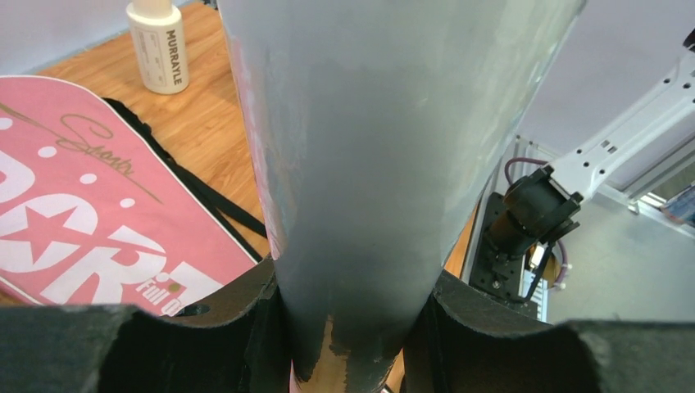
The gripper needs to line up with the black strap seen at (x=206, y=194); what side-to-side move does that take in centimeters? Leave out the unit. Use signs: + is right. -19.8
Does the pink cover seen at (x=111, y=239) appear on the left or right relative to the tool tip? left
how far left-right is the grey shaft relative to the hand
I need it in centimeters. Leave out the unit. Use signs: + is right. 0.6
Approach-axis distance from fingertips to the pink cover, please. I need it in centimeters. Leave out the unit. 13.4
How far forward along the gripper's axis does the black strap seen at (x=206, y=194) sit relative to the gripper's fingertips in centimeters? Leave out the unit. 22.4
